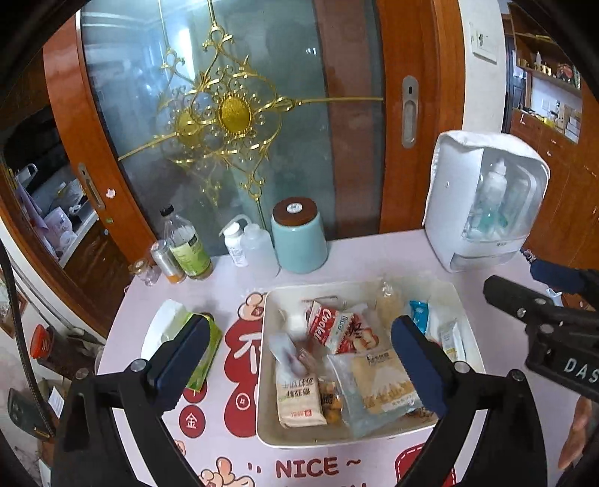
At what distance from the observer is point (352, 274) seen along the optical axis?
0.486m

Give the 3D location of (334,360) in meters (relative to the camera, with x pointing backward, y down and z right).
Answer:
(-0.304, 0.154, 0.053)

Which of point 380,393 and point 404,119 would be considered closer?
point 380,393

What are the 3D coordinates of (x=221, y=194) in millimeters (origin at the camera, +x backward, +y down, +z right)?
(-515, -140, -183)

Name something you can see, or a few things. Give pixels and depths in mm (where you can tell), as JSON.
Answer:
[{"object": "teal jar", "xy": [299, 235], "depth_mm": 432}, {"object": "white snack bin", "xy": [264, 374], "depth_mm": 281}, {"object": "blurred brown packet", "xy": [306, 360], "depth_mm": 318}, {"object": "red Coolel box", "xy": [337, 330], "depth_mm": 329}, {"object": "green tissue pack", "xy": [213, 344]}]

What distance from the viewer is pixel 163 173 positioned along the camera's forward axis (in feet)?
1.469

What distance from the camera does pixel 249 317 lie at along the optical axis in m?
0.440

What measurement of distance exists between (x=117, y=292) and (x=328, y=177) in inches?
57.22

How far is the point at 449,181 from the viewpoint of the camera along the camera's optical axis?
34.8 centimetres

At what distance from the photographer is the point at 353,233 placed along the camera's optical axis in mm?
612

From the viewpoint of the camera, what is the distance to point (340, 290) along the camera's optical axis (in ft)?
1.232

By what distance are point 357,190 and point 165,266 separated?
499 mm

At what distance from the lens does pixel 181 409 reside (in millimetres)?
306

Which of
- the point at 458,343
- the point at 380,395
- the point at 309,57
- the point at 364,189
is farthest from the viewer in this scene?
the point at 364,189

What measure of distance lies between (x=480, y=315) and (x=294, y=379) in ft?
1.275

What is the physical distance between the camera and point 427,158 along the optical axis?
43.6cm

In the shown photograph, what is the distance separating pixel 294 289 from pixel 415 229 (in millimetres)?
414

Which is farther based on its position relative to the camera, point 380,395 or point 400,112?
point 400,112
